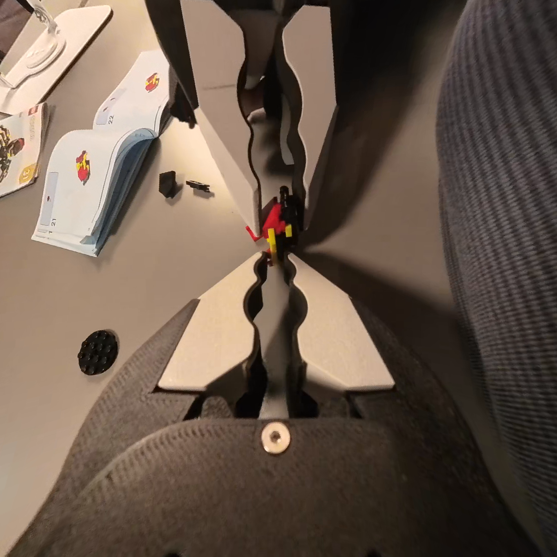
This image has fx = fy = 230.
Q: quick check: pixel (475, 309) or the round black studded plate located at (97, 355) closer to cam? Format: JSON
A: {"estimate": "pixel (475, 309)"}
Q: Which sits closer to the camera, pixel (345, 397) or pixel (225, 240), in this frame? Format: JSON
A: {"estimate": "pixel (345, 397)"}
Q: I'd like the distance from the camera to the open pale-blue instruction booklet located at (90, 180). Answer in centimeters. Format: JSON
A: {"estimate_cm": 21.4}
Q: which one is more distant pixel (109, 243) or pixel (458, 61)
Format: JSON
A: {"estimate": "pixel (109, 243)"}
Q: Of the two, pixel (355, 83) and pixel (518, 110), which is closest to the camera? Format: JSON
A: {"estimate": "pixel (518, 110)"}
